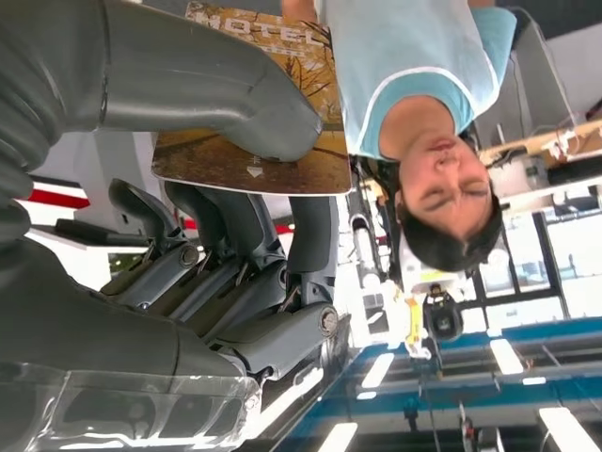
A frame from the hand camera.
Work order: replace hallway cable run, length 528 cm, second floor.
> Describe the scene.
The view is upside down and shows a dark grey robotic hand holding a card printed with an autumn-like scene. A dark-haired person in a light blue top is behind it. The background is a bright indoor space with large windows, ceiling lights and assorted equipment.
> How far off is the person near <416, 56> from whoever took this picture in meters?
0.71 m
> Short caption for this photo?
Robot hand gripping a hotel card
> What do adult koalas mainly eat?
Eucalyptus leaves
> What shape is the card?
It looks rectangular with rounded corners.
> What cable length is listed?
528 cm
